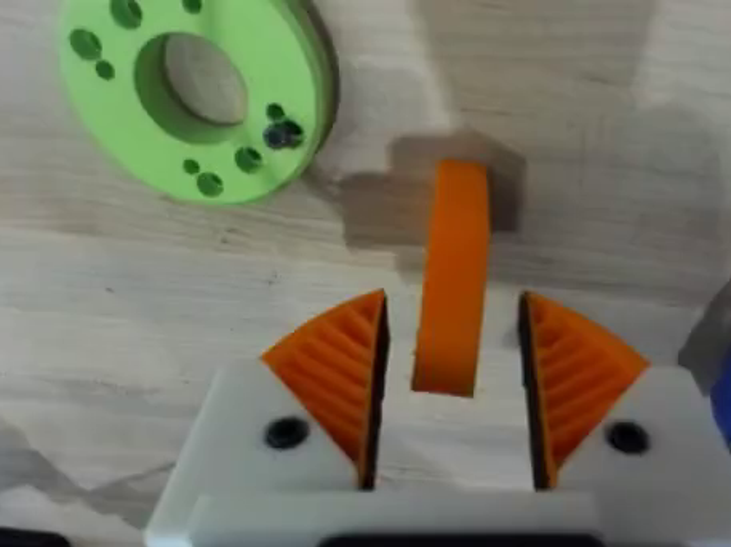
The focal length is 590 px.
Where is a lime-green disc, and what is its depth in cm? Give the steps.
Position in the image: (208, 162)
Edges: (74, 102), (333, 102)
Size in pixels = 333 - 74 = 259 px
Actual size ≈ 8.9 cm
Depth = focal length × actual size / size in pixels = 590 × 8.9 / 259 = 20.3 cm
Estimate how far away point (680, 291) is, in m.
0.26
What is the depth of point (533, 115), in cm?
21.7
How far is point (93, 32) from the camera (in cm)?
19.2
